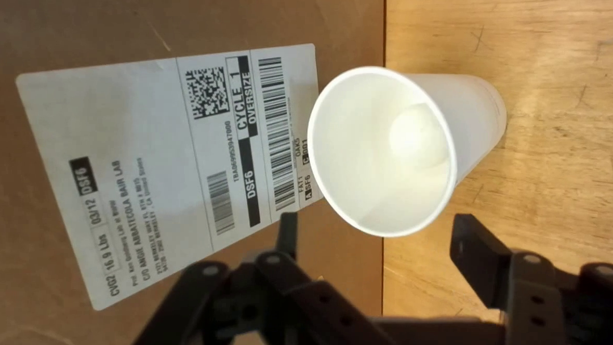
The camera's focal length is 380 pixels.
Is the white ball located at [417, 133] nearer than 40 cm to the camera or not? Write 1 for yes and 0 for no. 1
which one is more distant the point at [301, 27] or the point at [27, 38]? The point at [301, 27].
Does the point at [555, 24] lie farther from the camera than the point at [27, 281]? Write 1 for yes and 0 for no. 1
